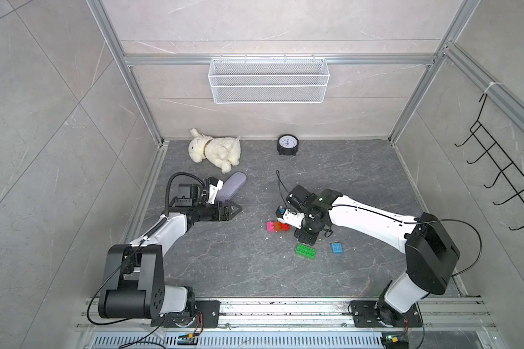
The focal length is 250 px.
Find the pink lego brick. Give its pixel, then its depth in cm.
(270, 226), 90.4 cm
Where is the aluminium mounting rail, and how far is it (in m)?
(247, 323), 0.744 m
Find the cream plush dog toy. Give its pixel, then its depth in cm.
(223, 152), 103.2 cm
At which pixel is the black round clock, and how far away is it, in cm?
(288, 144), 117.4 cm
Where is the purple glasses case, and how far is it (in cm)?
(231, 185), 101.9 cm
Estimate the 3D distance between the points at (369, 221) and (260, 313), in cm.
48.6
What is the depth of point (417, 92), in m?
1.037
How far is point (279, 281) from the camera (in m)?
0.816
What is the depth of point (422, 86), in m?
1.008
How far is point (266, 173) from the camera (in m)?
1.100
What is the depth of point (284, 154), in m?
1.161
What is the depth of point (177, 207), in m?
0.681
